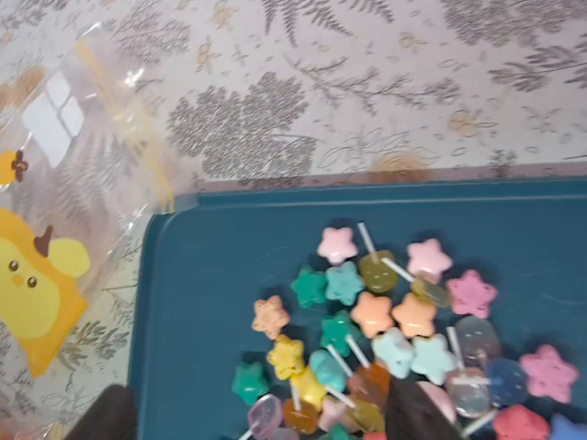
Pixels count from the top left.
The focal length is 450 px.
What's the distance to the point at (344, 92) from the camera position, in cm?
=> 31.9cm
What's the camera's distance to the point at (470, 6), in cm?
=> 30.1cm
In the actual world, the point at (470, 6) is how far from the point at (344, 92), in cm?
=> 9.9cm
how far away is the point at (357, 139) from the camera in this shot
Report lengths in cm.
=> 31.1cm
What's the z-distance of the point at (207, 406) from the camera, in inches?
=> 12.3in
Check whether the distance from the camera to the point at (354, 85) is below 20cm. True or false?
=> False
